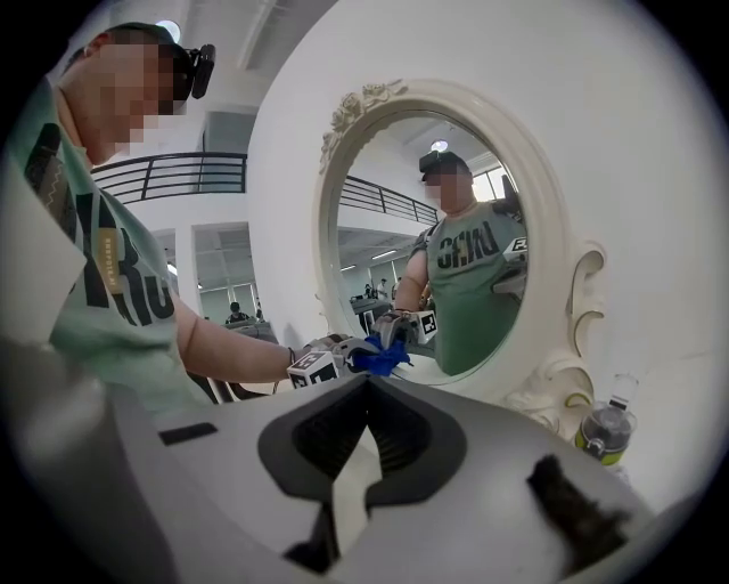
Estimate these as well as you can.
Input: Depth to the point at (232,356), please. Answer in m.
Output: 0.26
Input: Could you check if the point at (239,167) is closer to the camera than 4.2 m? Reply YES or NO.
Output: YES
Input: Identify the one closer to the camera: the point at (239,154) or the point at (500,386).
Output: point at (500,386)
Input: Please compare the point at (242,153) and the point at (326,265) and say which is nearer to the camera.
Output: point at (326,265)
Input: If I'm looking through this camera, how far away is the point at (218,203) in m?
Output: 1.81
